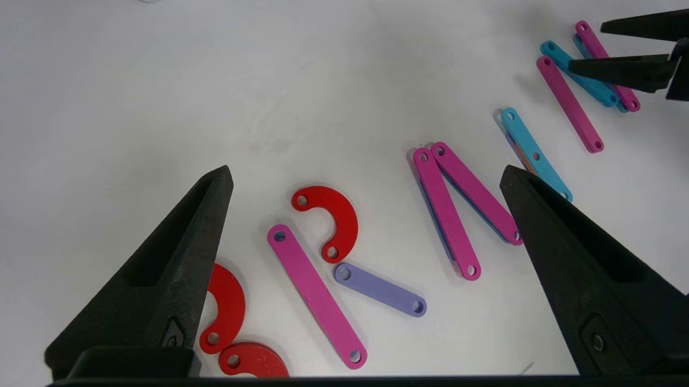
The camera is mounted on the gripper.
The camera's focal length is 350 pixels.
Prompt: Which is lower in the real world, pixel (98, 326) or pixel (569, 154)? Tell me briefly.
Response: Pixel (569, 154) is lower.

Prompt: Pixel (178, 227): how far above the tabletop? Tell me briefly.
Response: Its height is 191 mm.

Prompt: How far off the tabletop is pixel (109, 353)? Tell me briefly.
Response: It's 219 mm up.

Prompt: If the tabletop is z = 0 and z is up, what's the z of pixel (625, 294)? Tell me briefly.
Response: Its height is 233 mm.

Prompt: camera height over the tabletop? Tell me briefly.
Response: The camera is at 292 mm.

